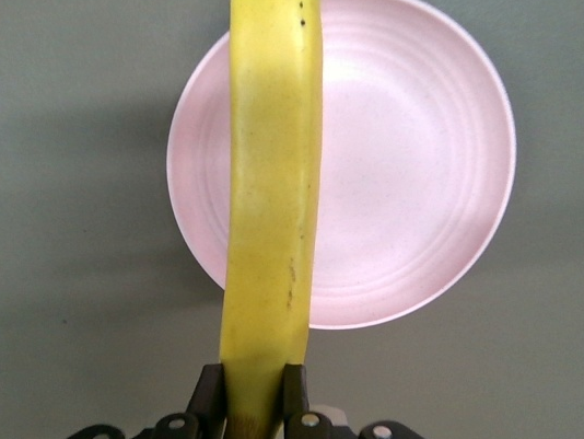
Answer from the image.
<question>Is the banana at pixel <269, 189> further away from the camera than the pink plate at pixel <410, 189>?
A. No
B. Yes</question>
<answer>A</answer>
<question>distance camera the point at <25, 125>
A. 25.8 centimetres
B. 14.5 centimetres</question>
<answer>A</answer>
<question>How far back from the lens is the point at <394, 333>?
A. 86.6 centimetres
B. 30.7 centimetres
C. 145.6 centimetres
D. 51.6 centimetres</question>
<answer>B</answer>
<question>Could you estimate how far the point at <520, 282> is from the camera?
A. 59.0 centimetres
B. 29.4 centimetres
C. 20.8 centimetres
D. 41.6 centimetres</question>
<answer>B</answer>
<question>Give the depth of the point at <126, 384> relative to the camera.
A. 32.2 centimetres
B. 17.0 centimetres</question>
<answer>A</answer>
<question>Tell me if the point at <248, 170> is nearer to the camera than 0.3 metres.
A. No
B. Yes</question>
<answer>B</answer>
